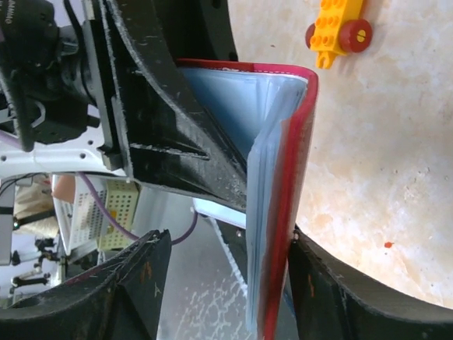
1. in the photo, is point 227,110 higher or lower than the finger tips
Point 227,110 is higher in the photo.
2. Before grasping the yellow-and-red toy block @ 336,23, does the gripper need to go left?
No
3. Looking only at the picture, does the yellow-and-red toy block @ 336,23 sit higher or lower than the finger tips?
In the picture, the yellow-and-red toy block @ 336,23 appears higher than the finger tips.
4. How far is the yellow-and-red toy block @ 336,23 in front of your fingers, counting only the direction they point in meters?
Looks like 0.217 m.
